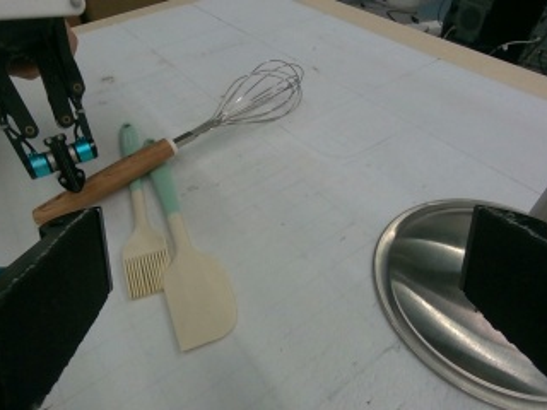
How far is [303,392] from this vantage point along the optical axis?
0.198m

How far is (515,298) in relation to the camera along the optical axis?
8.0 centimetres

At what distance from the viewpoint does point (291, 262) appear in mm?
255

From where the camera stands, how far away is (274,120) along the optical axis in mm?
372

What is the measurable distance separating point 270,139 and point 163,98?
0.478 feet

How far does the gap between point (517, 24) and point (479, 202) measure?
5.216ft

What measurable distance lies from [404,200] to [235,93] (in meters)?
0.222

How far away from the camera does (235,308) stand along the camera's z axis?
0.230 meters

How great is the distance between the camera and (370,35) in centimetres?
50.6

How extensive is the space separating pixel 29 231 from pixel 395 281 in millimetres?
270

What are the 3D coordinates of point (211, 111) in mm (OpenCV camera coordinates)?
(-66, -98, 385)

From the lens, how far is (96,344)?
0.700ft

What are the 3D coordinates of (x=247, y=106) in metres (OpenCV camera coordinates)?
(-0.029, -0.104, 0.390)

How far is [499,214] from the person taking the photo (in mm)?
82

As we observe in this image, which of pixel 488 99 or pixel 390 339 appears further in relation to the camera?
pixel 488 99

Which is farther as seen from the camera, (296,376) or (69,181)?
(69,181)

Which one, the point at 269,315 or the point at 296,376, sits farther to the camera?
the point at 269,315
